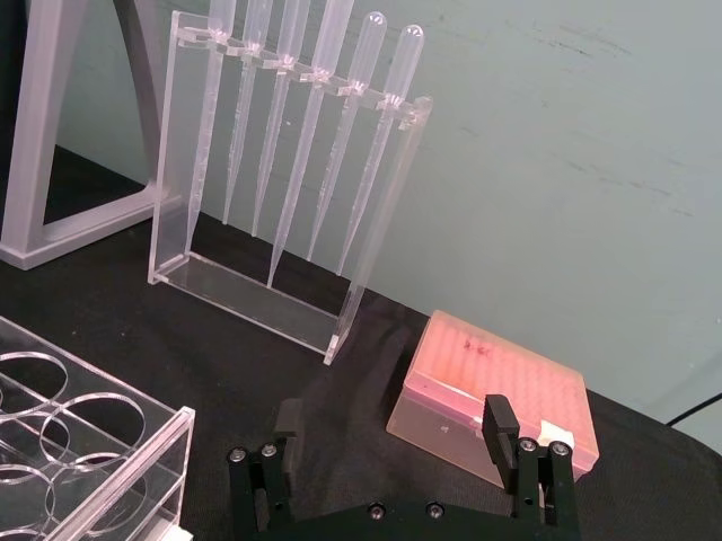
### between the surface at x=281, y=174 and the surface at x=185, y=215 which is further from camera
The surface at x=281, y=174

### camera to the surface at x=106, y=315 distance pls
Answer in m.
0.299 meters

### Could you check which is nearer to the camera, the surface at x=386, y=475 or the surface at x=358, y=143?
The surface at x=386, y=475

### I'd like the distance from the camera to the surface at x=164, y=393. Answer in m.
0.262 meters

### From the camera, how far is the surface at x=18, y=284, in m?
0.296 meters

